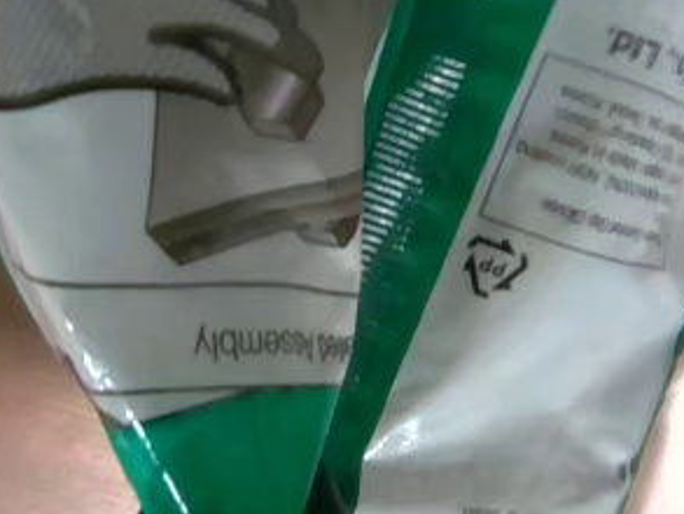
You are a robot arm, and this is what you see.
More than 70 mm between the camera and the point at 512,54? Yes or no? yes
I want to know how far the point at 38,356 is from the camera. Measure in mm. A rough figure will do. Use a full sentence. The distance from the camera to the point at 38,356 is 171 mm.
Which is at a greater distance from the camera, the point at 24,353 or the point at 204,447? Use a full sentence. When the point at 24,353 and the point at 204,447 are compared by camera distance, the farther is the point at 24,353.
Distance of the point at 582,50 from the lens? Measure in mm. A rough figure will do. Use a full sentence. From the look of it, the point at 582,50 is 152 mm from the camera.
Estimate the true distance between the point at 38,356 and the point at 24,353. Measure in mm. A rough figure will do. Use a full sentence. As the crow flies, the point at 38,356 to the point at 24,353 is 3 mm.
